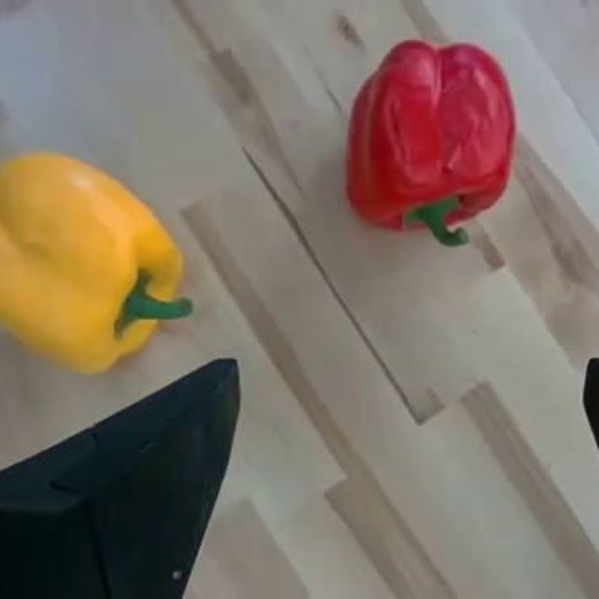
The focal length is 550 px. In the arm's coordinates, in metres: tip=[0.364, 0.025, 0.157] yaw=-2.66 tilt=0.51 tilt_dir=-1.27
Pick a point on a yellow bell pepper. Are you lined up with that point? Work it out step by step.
Yellow bell pepper: pixel (62, 247)
Going straight down, the gripper lands at: (360, 382)
Gap right in the picture: about -0.113 m
Gap up in the picture: about 0.048 m
Picture right, in the arm's axes = (cos(yaw), sin(yaw)) = (cos(-2.66), sin(-2.66)) = (-0.886, -0.463)
Picture up, in the arm's axes = (-sin(yaw), cos(yaw)) = (0.463, -0.886)
Move = gap right * picture right + gap up * picture up = -0.113 * (-0.886, -0.463) + 0.048 * (0.463, -0.886) = (0.122, 0.010) m
Goal = tip + move = (0.364, 0.025) + (0.122, 0.010) = (0.486, 0.035) m
Length of the move = sqrt(0.122^2 + 0.010^2) = 0.122 m
Lined up (within 0.02 m)? 0.122 >= 0.02, so no
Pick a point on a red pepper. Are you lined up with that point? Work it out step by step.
Red pepper: pixel (431, 138)
Going straight down, the gripper lands at: (360, 382)
Gap right in the picture: about 0.022 m
Gap up in the picture: about 0.099 m
Picture right, in the arm's axes = (cos(yaw), sin(yaw)) = (cos(-2.66), sin(-2.66)) = (-0.886, -0.463)
Picture up, in the arm's axes = (-sin(yaw), cos(yaw)) = (0.463, -0.886)
Move = gap right * picture right + gap up * picture up = 0.022 * (-0.886, -0.463) + 0.099 * (0.463, -0.886) = (0.026, -0.098) m
Goal = tip + move = (0.364, 0.025) + (0.026, -0.098) = (0.390, -0.073) m
Length of the move = sqrt(0.026^2 + (-0.098)^2) = 0.101 m
Lined up (within 0.02 m)? 0.101 >= 0.02, so no
